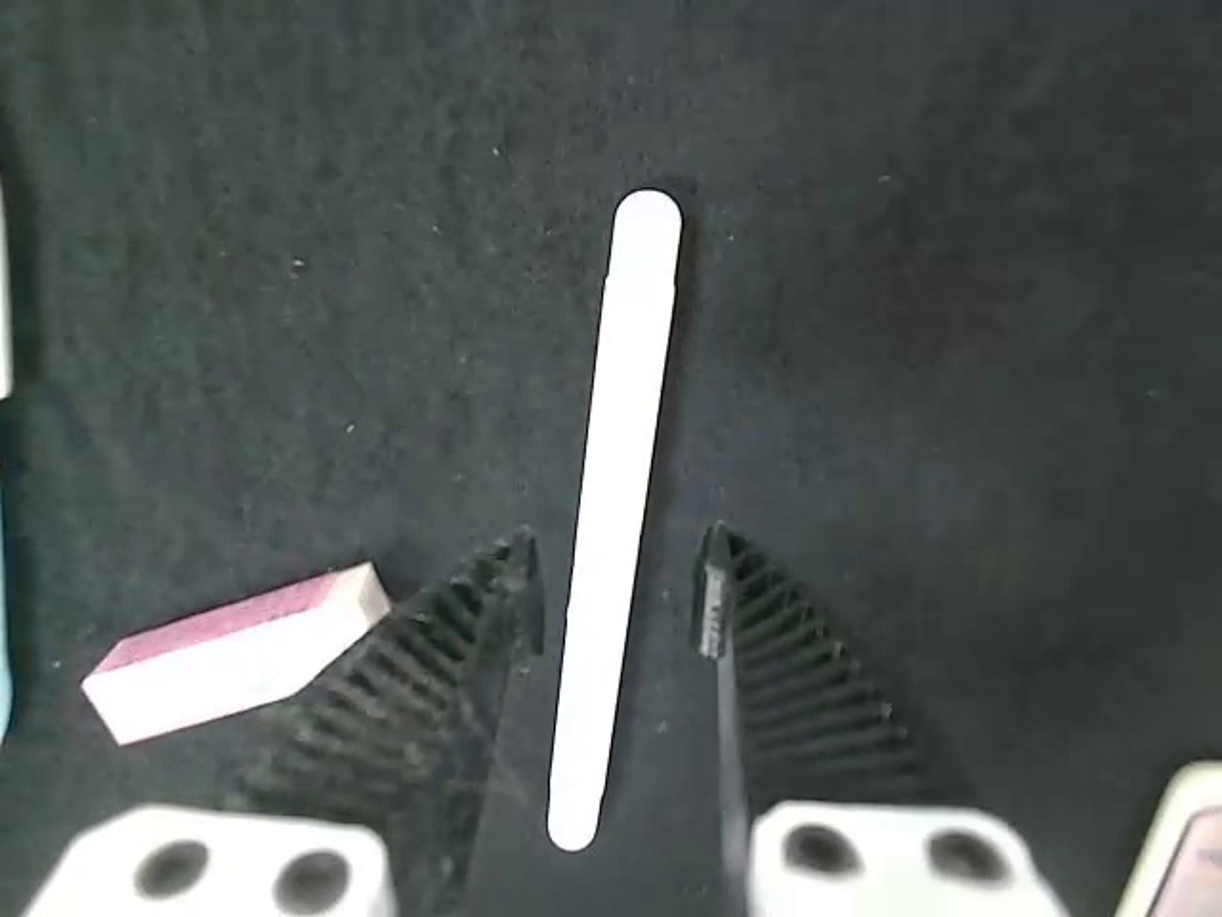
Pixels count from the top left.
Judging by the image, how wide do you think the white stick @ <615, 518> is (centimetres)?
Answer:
~1.3 centimetres
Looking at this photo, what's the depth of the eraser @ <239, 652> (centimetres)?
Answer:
~16.9 centimetres
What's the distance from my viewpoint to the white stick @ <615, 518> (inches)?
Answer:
~6.6 inches
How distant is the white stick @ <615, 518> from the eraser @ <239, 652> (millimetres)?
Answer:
~78 millimetres
